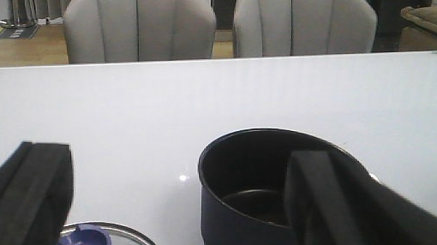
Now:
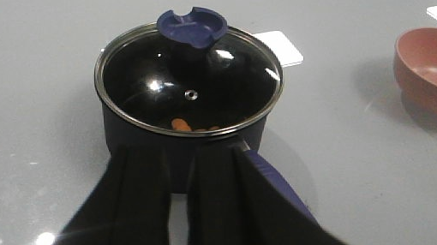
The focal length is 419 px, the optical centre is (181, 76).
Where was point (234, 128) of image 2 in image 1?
hidden
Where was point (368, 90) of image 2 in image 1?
out of view
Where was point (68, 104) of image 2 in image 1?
[167, 198]
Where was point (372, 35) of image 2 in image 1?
out of view
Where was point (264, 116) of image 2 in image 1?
hidden
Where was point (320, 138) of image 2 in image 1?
out of view
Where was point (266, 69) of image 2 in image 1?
hidden
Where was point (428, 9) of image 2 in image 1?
out of view
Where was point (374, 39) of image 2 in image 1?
out of view
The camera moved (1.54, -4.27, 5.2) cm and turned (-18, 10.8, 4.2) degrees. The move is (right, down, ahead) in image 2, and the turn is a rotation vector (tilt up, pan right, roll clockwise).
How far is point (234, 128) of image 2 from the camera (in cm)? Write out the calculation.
In image 1: hidden, so can't triangulate
Depth ≈ 33.0 cm
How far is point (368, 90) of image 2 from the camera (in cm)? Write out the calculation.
In image 1: out of view, so can't triangulate
Depth ≈ 51.5 cm
